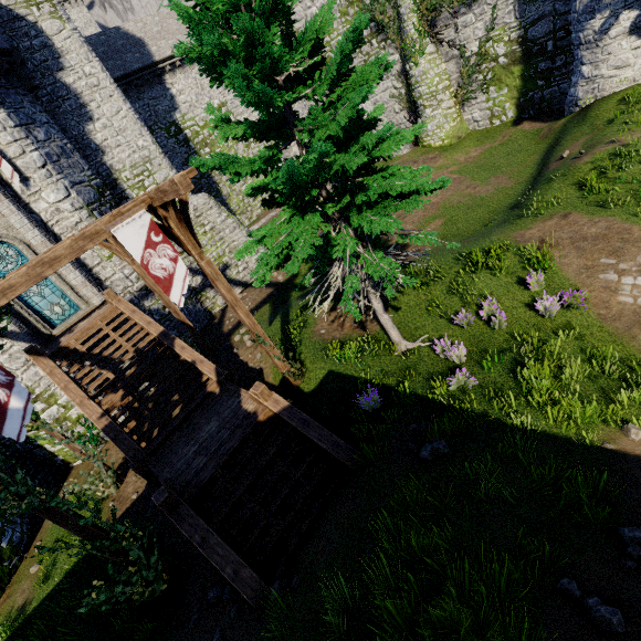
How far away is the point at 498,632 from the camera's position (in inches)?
153

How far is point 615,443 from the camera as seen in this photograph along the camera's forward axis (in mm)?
6202

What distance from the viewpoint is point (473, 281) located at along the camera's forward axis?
448 inches

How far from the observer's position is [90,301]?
609 inches

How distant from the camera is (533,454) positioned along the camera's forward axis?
625cm

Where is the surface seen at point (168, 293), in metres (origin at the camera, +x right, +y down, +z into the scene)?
(-3.37, -0.60, 7.90)

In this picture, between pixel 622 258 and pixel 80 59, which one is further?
pixel 80 59

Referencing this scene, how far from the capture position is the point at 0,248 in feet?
44.6

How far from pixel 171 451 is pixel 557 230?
13347 mm

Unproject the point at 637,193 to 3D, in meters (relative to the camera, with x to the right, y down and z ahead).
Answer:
(9.94, -3.97, 10.97)

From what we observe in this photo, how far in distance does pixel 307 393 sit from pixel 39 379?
11.8 meters

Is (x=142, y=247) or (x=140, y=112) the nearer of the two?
(x=142, y=247)

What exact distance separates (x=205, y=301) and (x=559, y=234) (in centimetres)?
1751

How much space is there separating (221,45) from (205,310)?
16.1 m

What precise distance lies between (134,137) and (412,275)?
1662 cm

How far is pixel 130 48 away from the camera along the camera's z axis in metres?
25.1

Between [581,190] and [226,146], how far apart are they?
27550 millimetres

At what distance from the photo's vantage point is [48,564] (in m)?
12.1

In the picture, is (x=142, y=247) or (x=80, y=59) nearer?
(x=142, y=247)

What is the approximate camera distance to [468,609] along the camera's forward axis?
4.23 m

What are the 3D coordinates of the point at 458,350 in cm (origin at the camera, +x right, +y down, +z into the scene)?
(366, 81, 934)

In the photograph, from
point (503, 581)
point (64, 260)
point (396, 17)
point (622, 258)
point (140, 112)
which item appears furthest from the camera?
point (140, 112)

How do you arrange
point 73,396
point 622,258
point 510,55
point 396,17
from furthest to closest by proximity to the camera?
point 396,17 → point 510,55 → point 73,396 → point 622,258
